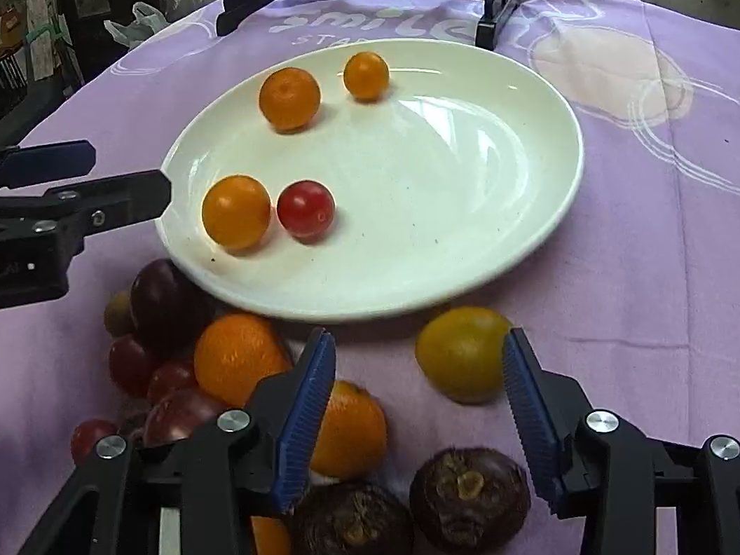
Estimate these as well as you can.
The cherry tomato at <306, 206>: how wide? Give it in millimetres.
30 millimetres
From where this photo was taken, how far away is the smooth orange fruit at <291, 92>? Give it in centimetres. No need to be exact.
28 centimetres
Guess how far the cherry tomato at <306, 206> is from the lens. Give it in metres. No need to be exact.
0.21 metres
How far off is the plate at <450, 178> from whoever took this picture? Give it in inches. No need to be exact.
10 inches
